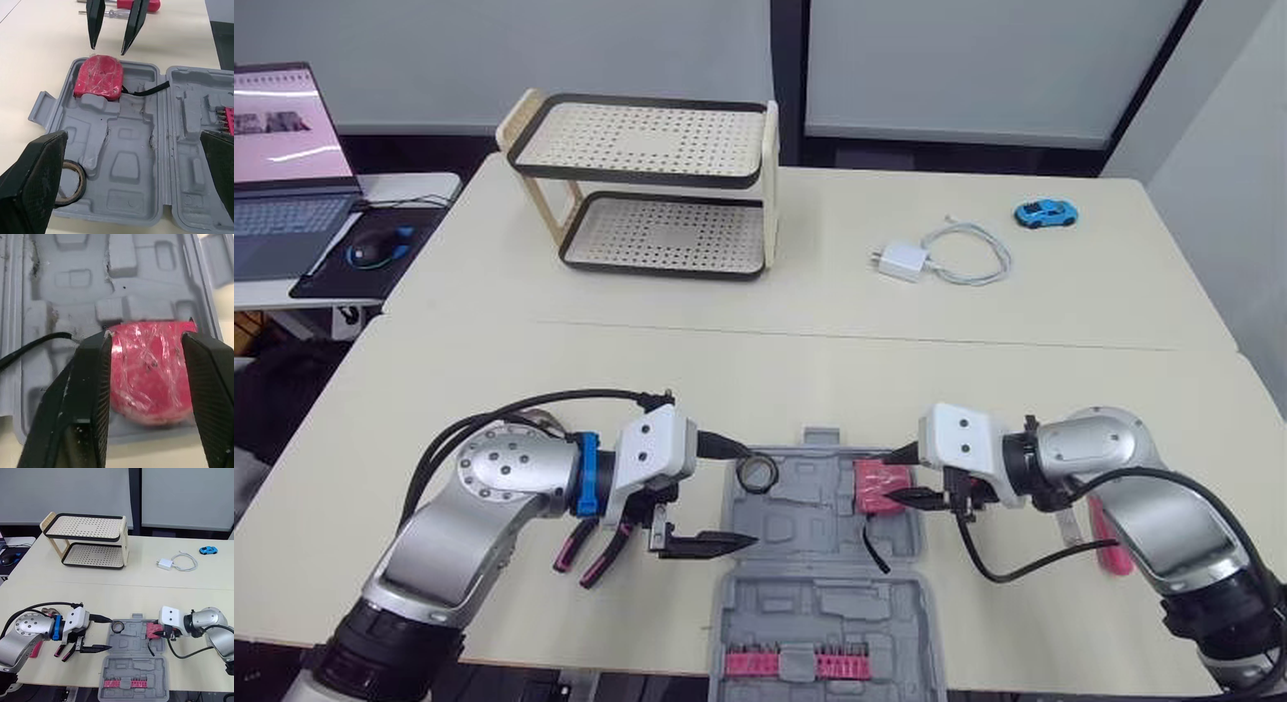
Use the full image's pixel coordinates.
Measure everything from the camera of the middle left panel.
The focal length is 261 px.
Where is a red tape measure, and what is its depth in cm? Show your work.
Position in the image: (147, 376)
Edge pixels: (153, 321), (153, 425)
Size in pixels = 425 - 321 = 104 px
Real size ≈ 5.7 cm
Distance from the camera = focal length × real size / size in pixels = 261 × 5.7 / 104 = 14.3 cm
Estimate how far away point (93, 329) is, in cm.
16.5
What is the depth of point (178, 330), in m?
0.154
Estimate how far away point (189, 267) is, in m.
0.176
